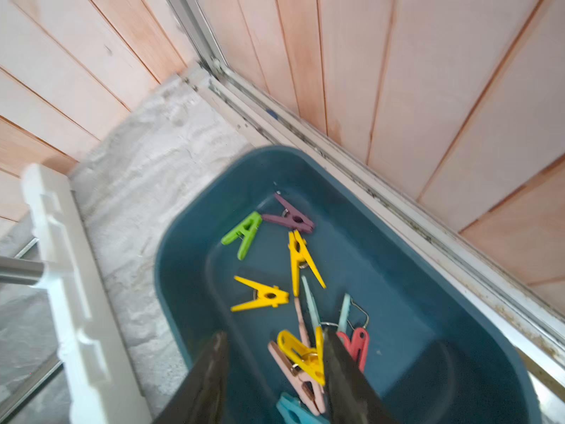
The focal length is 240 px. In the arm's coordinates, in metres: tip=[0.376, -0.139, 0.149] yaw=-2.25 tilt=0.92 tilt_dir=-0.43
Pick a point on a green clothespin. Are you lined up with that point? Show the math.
Green clothespin: at (245, 228)
Spot straight below the gripper: (321, 332)
Offset right in the image ≈ -0.075 m
Offset up in the image ≈ 0.093 m
Image right, in the arm's axes = (cos(yaw), sin(yaw)) = (cos(-2.25), sin(-2.25)) = (-0.628, -0.778)
Image up, in the arm's axes = (-sin(yaw), cos(yaw)) = (0.778, -0.628)
Move = offset right × image right + offset up × image up = -0.075 × (-0.628, -0.778) + 0.093 × (0.778, -0.628) = (0.119, 0.000) m
New position = tip + move = (0.376, -0.139) + (0.119, 0.000) = (0.495, -0.139) m
Distance to move = √(0.119² + 0.000²) = 0.119 m
Lined up (within 0.02 m)? 0.119 ≥ 0.02, so no
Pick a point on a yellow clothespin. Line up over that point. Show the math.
Yellow clothespin: at (272, 296)
Spot straight below the gripper: (321, 332)
Offset right in the image ≈ -0.045 m
Offset up in the image ≈ 0.028 m
Image right, in the arm's axes = (cos(yaw), sin(yaw)) = (cos(-2.25), sin(-2.25)) = (-0.628, -0.778)
Image up, in the arm's axes = (-sin(yaw), cos(yaw)) = (0.778, -0.628)
Move = offset right × image right + offset up × image up = -0.045 × (-0.628, -0.778) + 0.028 × (0.778, -0.628) = (0.050, 0.017) m
New position = tip + move = (0.376, -0.139) + (0.050, 0.017) = (0.426, -0.122) m
Distance to move = √(0.050² + 0.017²) = 0.053 m
Lined up already (within 0.02 m)? 0.053 ≥ 0.02, so no
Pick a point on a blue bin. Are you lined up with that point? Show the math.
Blue bin: at (446, 371)
Spot straight below the gripper: (321, 332)
Offset right in the image ≈ 0.089 m
Offset up in the image ≈ -0.023 m
Image right, in the arm's axes = (cos(yaw), sin(yaw)) = (cos(-2.25), sin(-2.25)) = (-0.628, -0.778)
Image up, in the arm's axes = (-sin(yaw), cos(yaw)) = (0.778, -0.628)
Move = offset right × image right + offset up × image up = 0.089 × (-0.628, -0.778) + (-0.023) × (0.778, -0.628) = (-0.074, -0.055) m
New position = tip + move = (0.376, -0.139) + (-0.074, -0.055) = (0.302, -0.194) m
Distance to move = √((-0.074)² + (-0.055)²) = 0.092 m
Lined up (within 0.02 m)? 0.092 ≥ 0.02, so no
